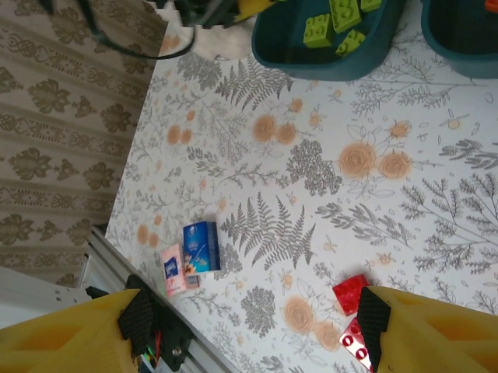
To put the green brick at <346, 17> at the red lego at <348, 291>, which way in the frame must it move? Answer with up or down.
Down
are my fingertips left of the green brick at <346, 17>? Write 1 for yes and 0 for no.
1
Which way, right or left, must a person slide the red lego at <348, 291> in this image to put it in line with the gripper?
Left
